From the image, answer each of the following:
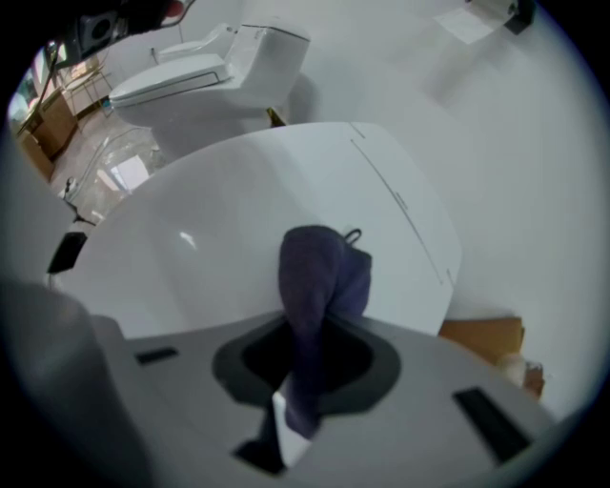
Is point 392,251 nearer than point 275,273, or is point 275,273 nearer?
point 275,273

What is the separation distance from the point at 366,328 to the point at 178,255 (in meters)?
0.145

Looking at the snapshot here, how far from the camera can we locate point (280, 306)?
0.370 feet

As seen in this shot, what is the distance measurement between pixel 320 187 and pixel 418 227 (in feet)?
0.605

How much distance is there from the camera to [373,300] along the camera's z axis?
14.4cm

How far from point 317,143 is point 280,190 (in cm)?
10.3

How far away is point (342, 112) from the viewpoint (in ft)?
1.562

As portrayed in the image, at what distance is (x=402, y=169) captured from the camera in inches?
9.60

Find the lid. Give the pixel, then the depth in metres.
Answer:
[239, 230], 0.117 metres

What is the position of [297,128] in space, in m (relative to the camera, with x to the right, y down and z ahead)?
(-0.014, -0.163, 0.176)

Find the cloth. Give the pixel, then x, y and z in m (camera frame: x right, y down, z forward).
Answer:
(319, 276), at (0.009, 0.026, 0.102)

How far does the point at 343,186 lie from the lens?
17.2cm

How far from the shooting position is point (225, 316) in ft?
0.319

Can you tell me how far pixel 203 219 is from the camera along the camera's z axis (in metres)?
0.108

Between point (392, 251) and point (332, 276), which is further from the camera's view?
point (392, 251)

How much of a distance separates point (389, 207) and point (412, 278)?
0.108 m

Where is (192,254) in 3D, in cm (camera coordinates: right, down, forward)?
(-9.4, 1.1, 9.9)

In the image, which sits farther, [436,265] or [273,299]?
[436,265]

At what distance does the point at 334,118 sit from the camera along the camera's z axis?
20.45 inches
